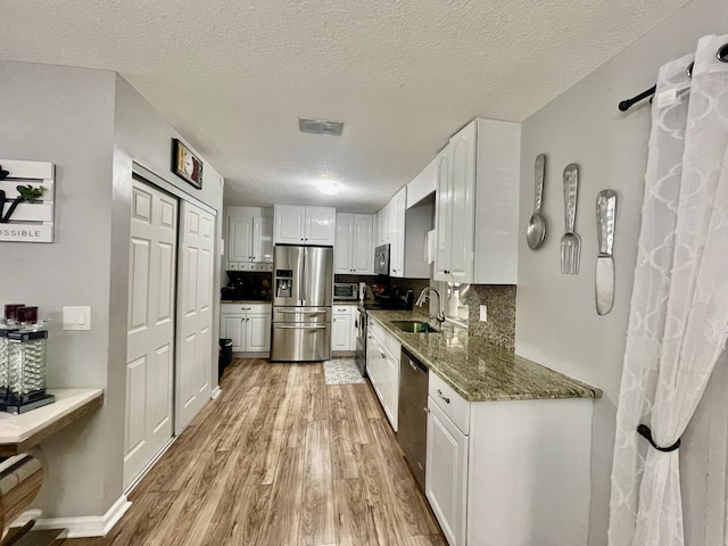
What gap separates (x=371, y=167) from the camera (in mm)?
3004

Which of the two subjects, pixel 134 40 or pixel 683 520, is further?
pixel 134 40

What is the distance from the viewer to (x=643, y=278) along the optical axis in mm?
1110

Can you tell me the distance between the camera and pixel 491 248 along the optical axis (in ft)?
6.63

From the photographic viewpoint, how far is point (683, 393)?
973 mm

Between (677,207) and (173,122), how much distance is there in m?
2.71

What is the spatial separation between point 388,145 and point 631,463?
2.27 metres

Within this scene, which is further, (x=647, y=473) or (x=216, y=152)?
(x=216, y=152)

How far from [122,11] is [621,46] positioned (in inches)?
79.3

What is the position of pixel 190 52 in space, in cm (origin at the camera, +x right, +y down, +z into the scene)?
(-79, -101, 145)

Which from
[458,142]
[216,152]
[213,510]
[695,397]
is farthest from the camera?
[216,152]

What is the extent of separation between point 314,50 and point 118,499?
252cm

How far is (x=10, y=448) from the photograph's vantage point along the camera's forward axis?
1.19 m

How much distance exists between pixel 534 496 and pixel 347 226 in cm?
435

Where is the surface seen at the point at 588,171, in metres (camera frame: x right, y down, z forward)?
(1.07, -0.49, 1.51)

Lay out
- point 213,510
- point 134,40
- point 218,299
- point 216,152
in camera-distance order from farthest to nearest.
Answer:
point 218,299 → point 216,152 → point 213,510 → point 134,40

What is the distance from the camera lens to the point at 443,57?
1.43 meters

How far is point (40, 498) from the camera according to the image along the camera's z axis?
1582mm

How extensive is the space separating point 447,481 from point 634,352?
100cm

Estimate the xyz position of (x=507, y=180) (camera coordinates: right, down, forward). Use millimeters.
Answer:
(923, -595, 2031)

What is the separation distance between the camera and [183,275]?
8.35 ft

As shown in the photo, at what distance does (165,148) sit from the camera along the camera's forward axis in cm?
216

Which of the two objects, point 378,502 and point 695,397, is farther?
point 378,502
